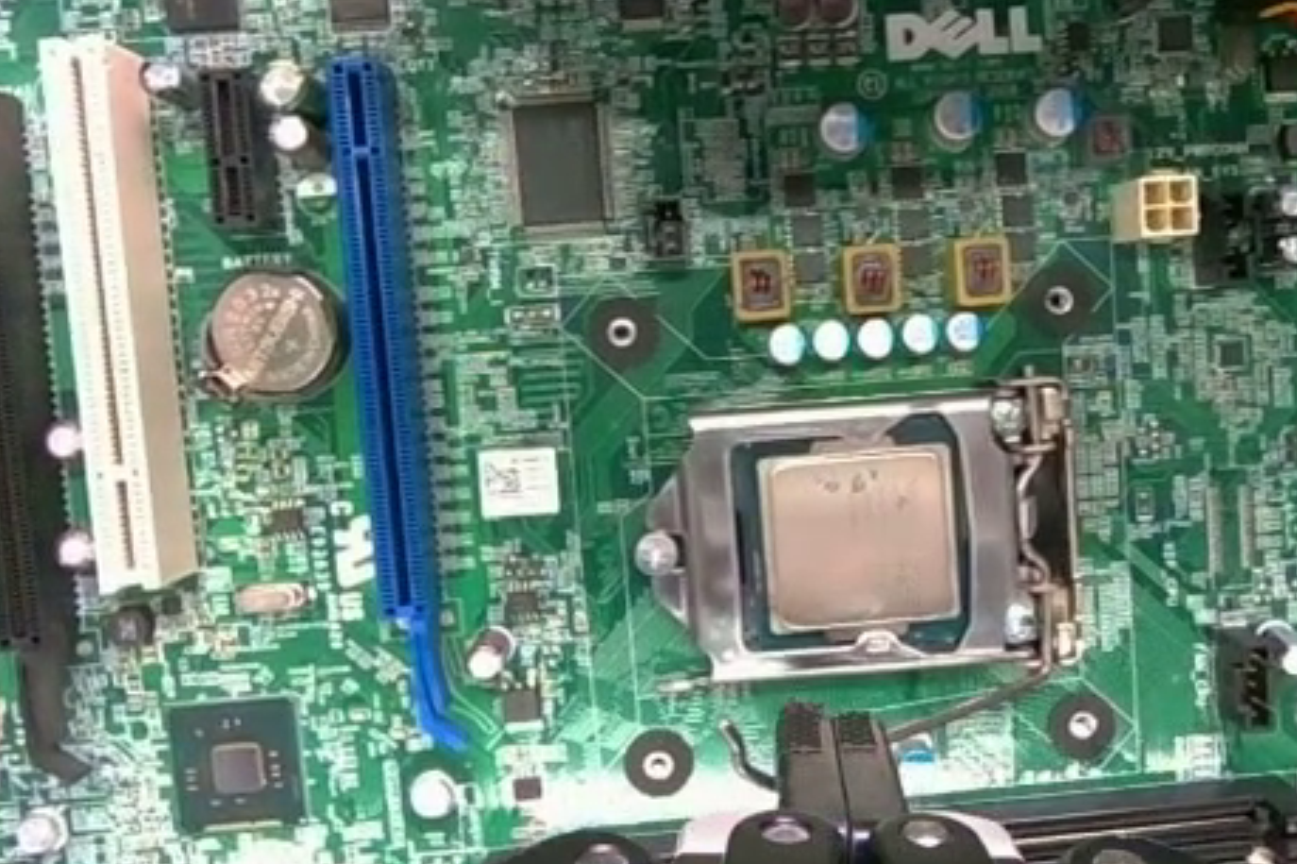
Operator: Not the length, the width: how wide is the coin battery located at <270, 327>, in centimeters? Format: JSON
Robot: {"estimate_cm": 2.3}
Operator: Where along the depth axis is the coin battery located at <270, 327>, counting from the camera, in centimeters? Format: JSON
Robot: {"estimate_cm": 18.2}
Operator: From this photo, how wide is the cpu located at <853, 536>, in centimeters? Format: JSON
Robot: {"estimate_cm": 3.2}
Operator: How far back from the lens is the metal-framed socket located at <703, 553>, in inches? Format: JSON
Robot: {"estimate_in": 7.5}
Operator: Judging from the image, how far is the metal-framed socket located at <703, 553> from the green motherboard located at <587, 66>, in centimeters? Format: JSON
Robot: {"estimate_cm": 8.4}
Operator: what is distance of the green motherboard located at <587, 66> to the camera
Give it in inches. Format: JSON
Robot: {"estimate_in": 7.4}
